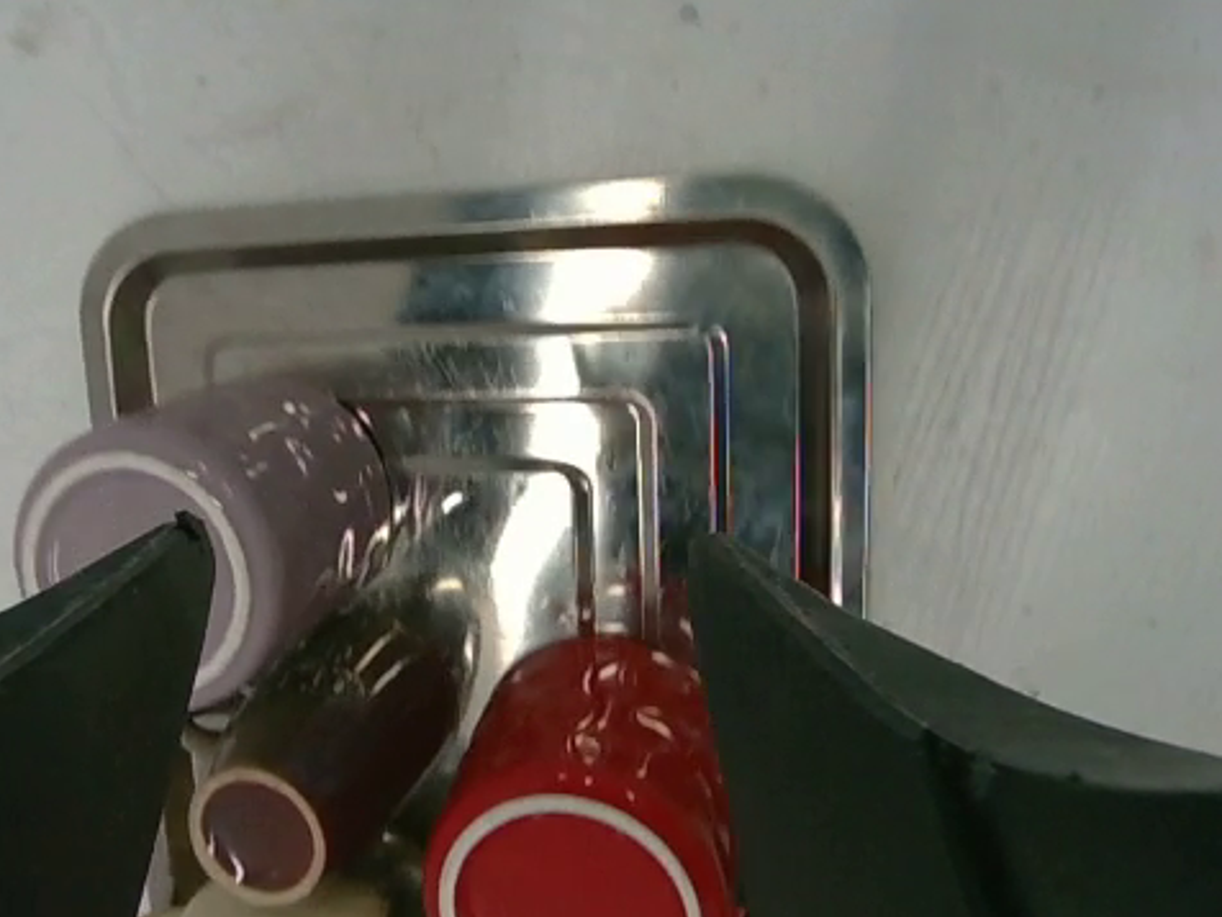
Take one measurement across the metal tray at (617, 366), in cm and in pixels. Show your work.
Physical size ≈ 15.7 cm
Edge pixels: (466, 196), (501, 670)
Size in the image = √((501 - 466)² + (670 - 196)²) = 475 px
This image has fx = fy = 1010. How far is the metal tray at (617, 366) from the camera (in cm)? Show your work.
Depth = focal length × physical size / size in the image = 1010 × 15.7 / 475 = 33.4 cm
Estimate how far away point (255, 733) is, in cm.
28.9
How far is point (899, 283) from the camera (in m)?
0.293
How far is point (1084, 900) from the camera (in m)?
0.053
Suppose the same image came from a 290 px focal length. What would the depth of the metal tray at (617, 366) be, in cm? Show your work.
Depth = focal length × physical size / size in the image = 290 × 15.7 / 475 = 9.6 cm
